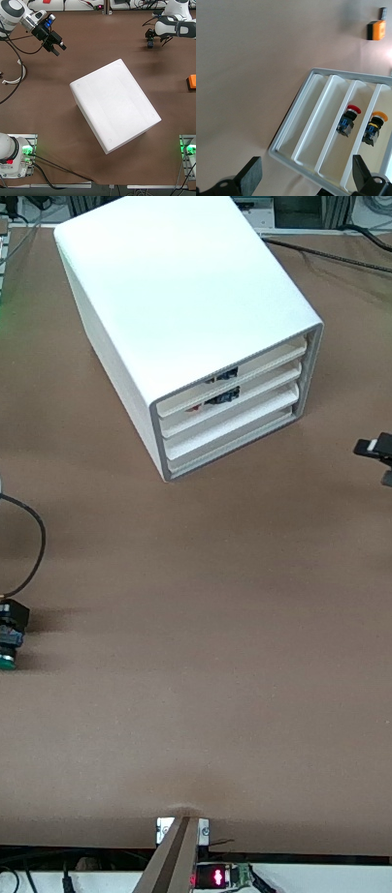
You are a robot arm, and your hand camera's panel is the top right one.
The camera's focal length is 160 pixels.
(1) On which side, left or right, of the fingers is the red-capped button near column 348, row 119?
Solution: Right
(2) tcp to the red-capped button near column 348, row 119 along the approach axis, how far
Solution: About 22.8 centimetres
